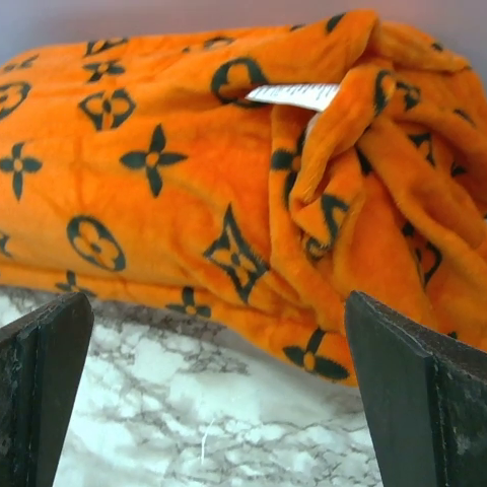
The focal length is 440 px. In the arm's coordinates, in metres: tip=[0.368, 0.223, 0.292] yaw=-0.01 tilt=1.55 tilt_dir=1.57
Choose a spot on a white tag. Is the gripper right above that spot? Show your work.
White tag: at (309, 96)
Spot straight below the gripper: (300, 474)
Error right in the image ≈ 0.047 m
Error up in the image ≈ 0.173 m
Image right, in the arm's axes = (cos(yaw), sin(yaw)) = (cos(-0.01), sin(-0.01)) = (1.000, -0.010)
Image up, in the arm's axes = (-sin(yaw), cos(yaw)) = (0.010, 1.000)
Move = error right × image right + error up × image up = 0.047 × (1.000, -0.010) + 0.173 × (0.010, 1.000) = (0.049, 0.173) m
Goal = tip + move = (0.368, 0.223) + (0.049, 0.173) = (0.417, 0.396) m
Length of the move = √(0.049² + 0.173²) = 0.180 m
Lined up (within 0.02 m)? 0.180 ≥ 0.02, so no
